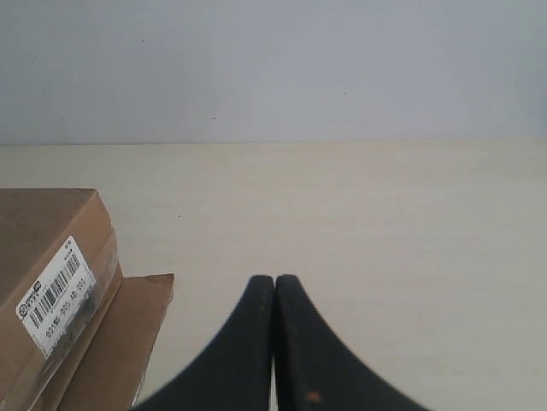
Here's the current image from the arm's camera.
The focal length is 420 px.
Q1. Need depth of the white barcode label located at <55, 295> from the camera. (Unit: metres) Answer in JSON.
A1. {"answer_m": 0.292}

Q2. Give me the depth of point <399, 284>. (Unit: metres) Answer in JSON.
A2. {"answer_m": 0.404}

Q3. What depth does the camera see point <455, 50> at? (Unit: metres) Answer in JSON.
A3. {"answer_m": 0.613}

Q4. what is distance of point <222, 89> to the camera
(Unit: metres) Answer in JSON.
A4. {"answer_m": 0.653}

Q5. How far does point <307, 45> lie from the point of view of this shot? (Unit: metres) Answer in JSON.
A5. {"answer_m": 0.614}

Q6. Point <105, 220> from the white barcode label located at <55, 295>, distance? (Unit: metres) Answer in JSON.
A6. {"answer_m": 0.090}

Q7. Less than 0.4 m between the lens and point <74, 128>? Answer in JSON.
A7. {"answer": false}

